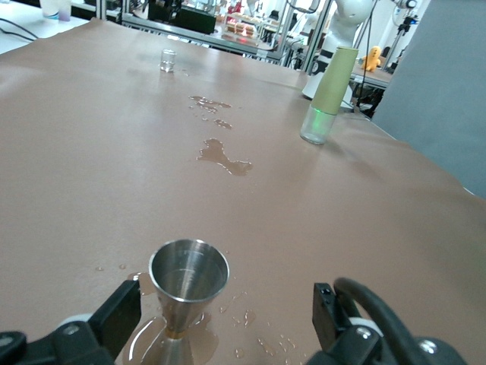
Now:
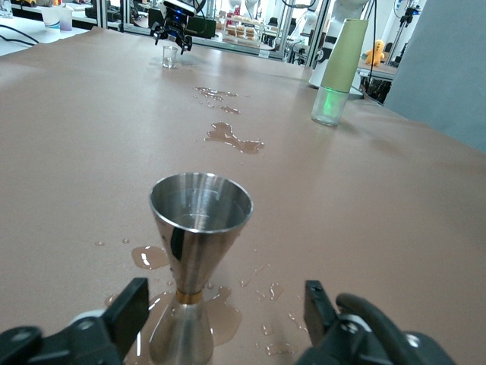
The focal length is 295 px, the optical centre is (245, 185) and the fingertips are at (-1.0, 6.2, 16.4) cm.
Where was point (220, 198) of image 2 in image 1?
[206, 260]
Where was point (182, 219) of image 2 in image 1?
[174, 274]
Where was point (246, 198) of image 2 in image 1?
[225, 267]
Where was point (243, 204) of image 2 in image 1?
[222, 269]
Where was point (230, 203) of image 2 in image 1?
[213, 264]
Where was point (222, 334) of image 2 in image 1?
[201, 357]
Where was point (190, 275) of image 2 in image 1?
[178, 320]
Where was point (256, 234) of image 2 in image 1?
[236, 262]
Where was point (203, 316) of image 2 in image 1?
[186, 346]
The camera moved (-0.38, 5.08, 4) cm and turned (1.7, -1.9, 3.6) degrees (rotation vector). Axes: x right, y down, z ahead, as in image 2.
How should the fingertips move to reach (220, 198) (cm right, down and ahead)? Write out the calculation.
Same point in image 1: (206, 260)
Lens distortion: small
Without the rotation = (206, 260) rotated by (-1.7, 1.9, -3.6) degrees = (221, 271)
Parallax in y = 271 - 198 = 73 px
Pixels from centre = 271 - 185 = 86 px
Depth = (focal length * move down - pixels from centre * move ahead) / parallax = (295 * 5.08 - 86 * 4) / 73 = (1498.6 - 344) / 73 = 1154.6 / 73 = 15.8 cm
Right of the camera = (x - centre x) * depth / focal length = (220 - 245) * 15.8 / 295 = -1.3 cm
Down from the camera = (y - centre y) * depth / focal length = (198 - 185) * 15.8 / 295 = 0.7 cm
Offset = (right, down, depth) - fingertips = (-1.3, 0.7, 15.8) - (-1.0, 6.2, 16.4) = (-0.3, -5.5, -0.6) cm
Would closing now pinch that exact spot? no
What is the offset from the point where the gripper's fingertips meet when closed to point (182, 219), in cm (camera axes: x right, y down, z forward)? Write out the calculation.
Same point in image 1: (174, 274)
Lens distortion: small
Without the rotation = (174, 274) rotated by (-1.7, 1.9, -3.6) degrees = (190, 287)
Parallax in y = 287 - 219 = 68 px
Pixels from centre = 287 - 185 = 102 px
Depth = (focal length * move down - pixels from centre * move ahead) / parallax = (295 * 5.08 - 102 * 4) / 68 = (1498.6 - 408) / 68 = 1090.6 / 68 = 16.0 cm
Right of the camera = (x - centre x) * depth / focal length = (182 - 245) * 16.0 / 295 = -3.4 cm
Down from the camera = (y - centre y) * depth / focal length = (219 - 185) * 16.0 / 295 = 1.8 cm
Offset = (right, down, depth) - fingertips = (-3.4, 1.8, 16.0) - (-1.0, 6.2, 16.4) = (-2.4, -4.4, -0.4) cm
Would closing now pinch that exact spot? no
